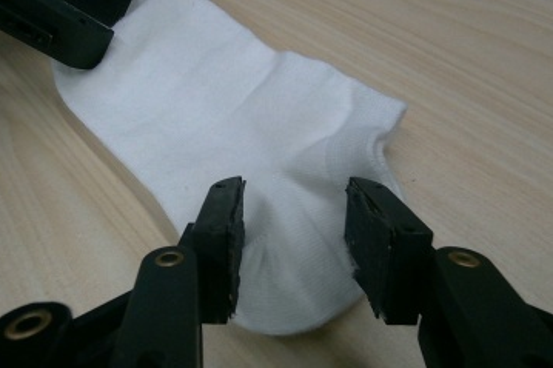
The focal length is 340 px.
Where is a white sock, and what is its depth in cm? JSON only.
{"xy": [208, 108], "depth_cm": 13.2}
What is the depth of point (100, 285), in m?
0.11
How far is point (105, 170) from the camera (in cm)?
13.6
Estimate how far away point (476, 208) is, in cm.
11.6
